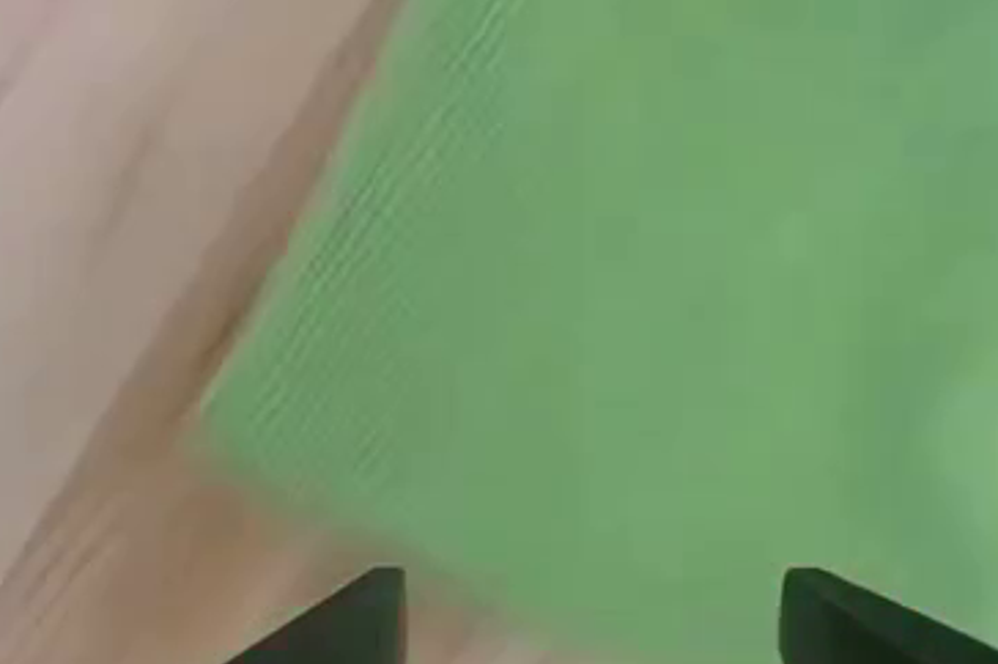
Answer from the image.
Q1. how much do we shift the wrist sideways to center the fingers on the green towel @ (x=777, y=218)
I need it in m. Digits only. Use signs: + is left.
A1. -0.043

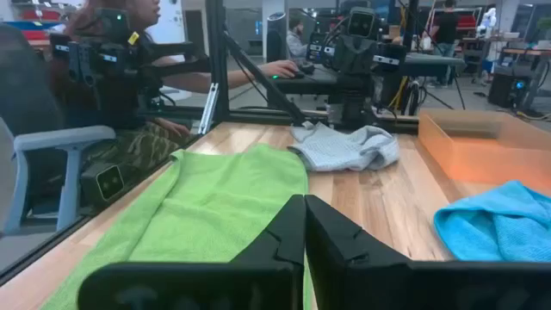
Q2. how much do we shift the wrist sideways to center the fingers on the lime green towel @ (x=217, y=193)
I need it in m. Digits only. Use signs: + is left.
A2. 0.105

